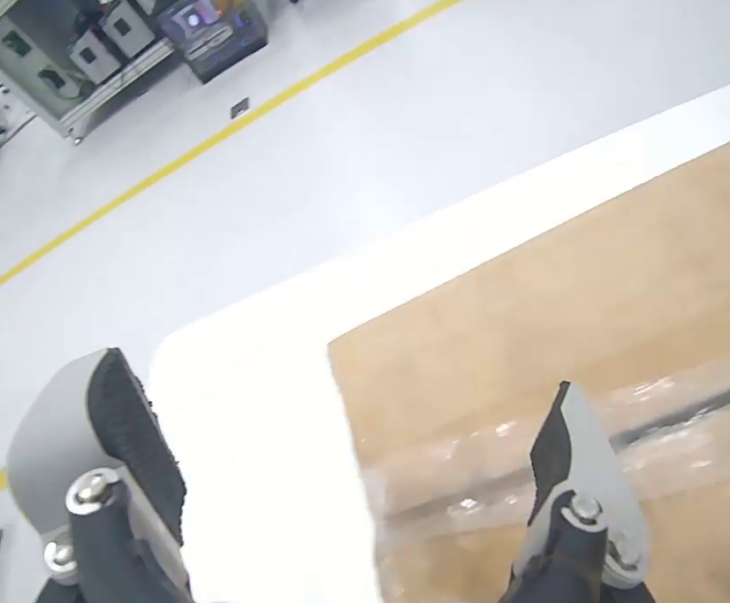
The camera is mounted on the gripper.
(1) What's the camera depth reading for pixel x=86, y=128? Give it in cm.
Solution: 314.8 centimetres
(2) How far does the camera sit from pixel x=695, y=406? Give it in cm.
Solution: 17.2 centimetres
(3) Which has the larger depth value, pixel x=429, y=228 or pixel x=102, y=474?
Solution: Pixel x=429, y=228
(4) Guess how far pixel x=464, y=580 is from the lens. Give it in cm.
Solution: 16.8 centimetres
(5) Can you tell me which is farther away, pixel x=58, y=527 or pixel x=196, y=416?
Solution: Pixel x=196, y=416
